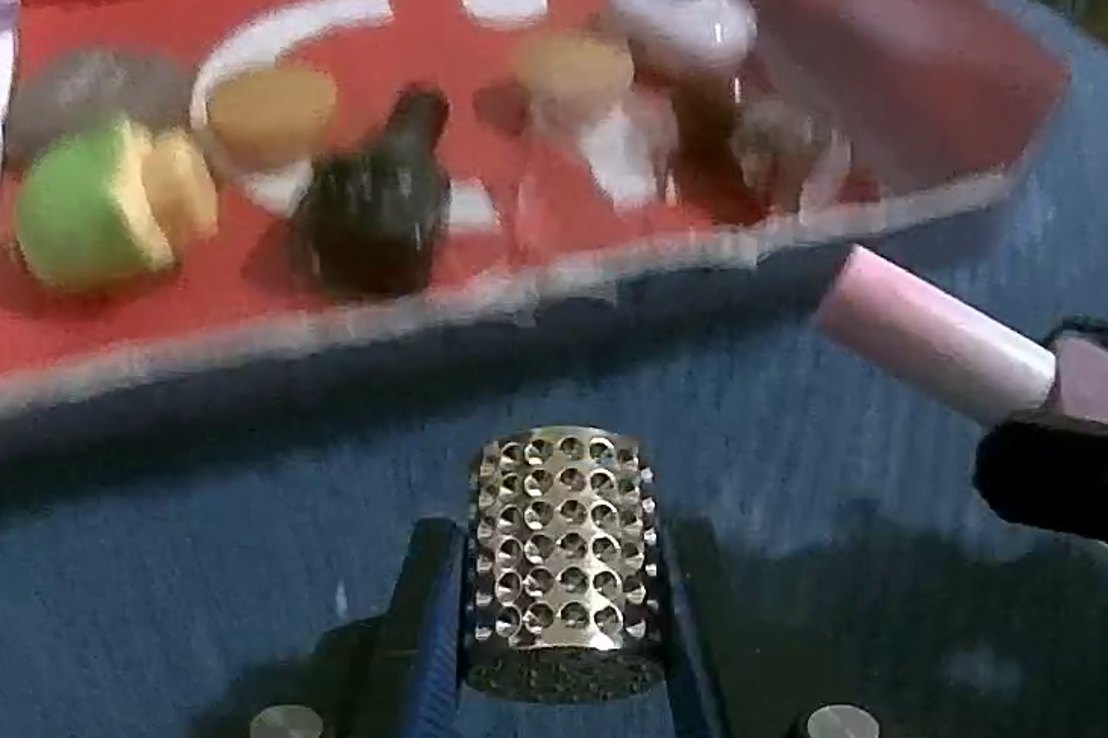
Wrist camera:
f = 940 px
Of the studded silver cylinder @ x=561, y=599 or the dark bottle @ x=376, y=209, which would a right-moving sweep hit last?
the studded silver cylinder
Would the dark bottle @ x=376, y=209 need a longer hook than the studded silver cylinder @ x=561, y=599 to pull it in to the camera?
yes
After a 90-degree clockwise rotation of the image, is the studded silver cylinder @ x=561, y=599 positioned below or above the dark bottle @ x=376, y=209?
below
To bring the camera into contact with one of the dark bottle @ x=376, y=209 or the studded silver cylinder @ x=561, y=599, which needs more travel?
the dark bottle
